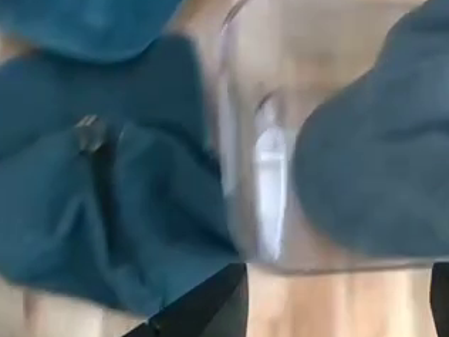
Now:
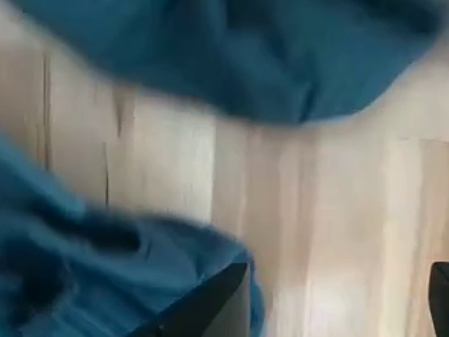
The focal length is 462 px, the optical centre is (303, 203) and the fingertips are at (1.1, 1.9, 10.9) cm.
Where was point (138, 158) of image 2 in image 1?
out of view
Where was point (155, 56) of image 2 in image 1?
[57, 275]
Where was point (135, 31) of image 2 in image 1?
[44, 261]
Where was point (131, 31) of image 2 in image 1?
[41, 261]
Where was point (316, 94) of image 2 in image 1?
[166, 300]
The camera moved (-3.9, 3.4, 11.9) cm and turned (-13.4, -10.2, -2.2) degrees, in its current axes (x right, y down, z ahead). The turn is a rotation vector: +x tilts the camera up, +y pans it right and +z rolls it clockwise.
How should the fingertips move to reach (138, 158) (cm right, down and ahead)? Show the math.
Same point in image 1: out of view, so can't triangulate
Depth ≈ 24.2 cm
Right of the camera = (x - centre x) · depth / focal length = (138 - 303) · 24.2 / 462 = -8.6 cm
Down from the camera = (y - centre y) · depth / focal length = (158 - 203) · 24.2 / 462 = -2.4 cm
From the fingertips = (right, down, depth) - fingertips = (-8.6, -2.4, 24.2) - (1.1, 1.9, 10.9) = (-9.7, -4.3, 13.3) cm
Is that point where the fingertips would close? no
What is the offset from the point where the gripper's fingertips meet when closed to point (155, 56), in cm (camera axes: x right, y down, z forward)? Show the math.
Same point in image 1: (57, 275)
Lens distortion: small
With the camera's turn undone = (57, 275) rotated by (13.4, 10.2, 2.2) degrees = (155, 158)
Parallax in y = 158 - 56 = 102 px
Pixels from centre = 158 - 203 = -45 px
Depth = (focal length · move down - pixels from centre · move ahead) / parallax = (462 · 3.4 - (-45) · 11.9) / 102 = (1570.8 - (-535.5)) / 102 = 2106.3 / 102 = 20.7 cm
Right of the camera = (x - centre x) · depth / focal length = (155 - 303) · 20.7 / 462 = -6.6 cm
Down from the camera = (y - centre y) · depth / focal length = (56 - 203) · 20.7 / 462 = -6.6 cm
From the fingertips = (right, down, depth) - fingertips = (-6.6, -6.6, 20.7) - (1.1, 1.9, 10.9) = (-7.7, -8.5, 9.8) cm
Is that point where the fingertips would close? no
